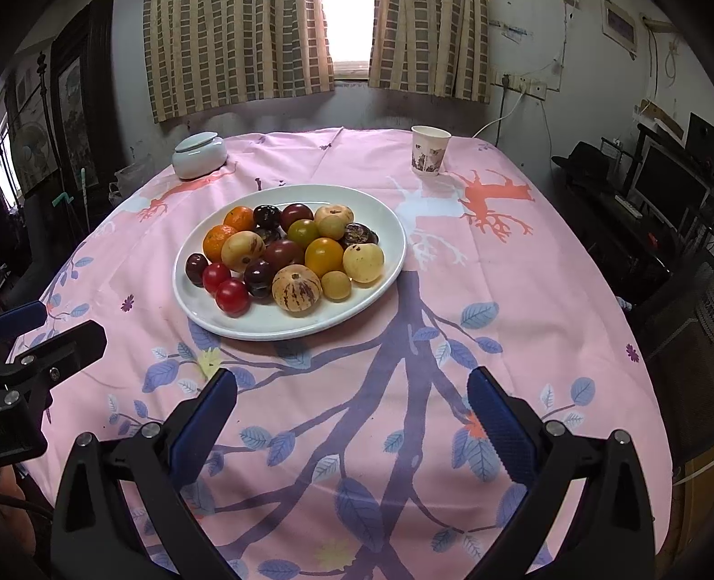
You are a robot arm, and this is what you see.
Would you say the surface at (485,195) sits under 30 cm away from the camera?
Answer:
no
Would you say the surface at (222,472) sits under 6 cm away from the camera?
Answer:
no
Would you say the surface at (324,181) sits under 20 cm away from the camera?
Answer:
no
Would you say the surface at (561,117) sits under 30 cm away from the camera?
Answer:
no
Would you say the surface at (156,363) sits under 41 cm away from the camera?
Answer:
yes
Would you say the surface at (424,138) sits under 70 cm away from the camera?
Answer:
yes
